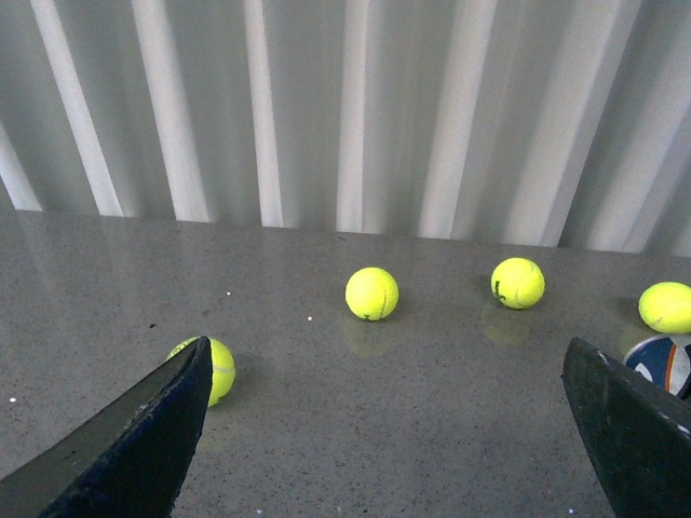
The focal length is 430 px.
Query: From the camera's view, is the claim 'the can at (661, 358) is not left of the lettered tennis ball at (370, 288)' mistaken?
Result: no
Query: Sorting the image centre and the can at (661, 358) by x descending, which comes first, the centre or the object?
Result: the object
